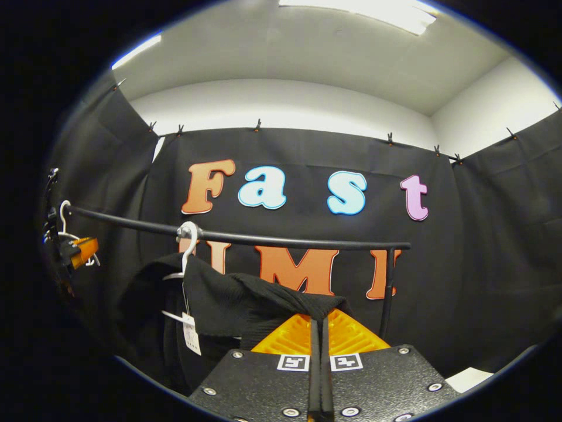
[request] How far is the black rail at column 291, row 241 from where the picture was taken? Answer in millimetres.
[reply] Approx. 334 millimetres
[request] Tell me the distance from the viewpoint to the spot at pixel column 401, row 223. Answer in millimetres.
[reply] Approx. 815 millimetres
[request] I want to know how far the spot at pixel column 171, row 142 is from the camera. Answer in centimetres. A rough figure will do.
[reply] Approx. 106 centimetres
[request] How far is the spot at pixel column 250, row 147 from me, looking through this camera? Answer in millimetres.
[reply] Approx. 1018 millimetres
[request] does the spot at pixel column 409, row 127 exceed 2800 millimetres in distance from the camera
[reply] Nope
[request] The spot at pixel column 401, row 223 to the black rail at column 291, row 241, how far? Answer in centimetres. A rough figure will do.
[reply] Approx. 77 centimetres
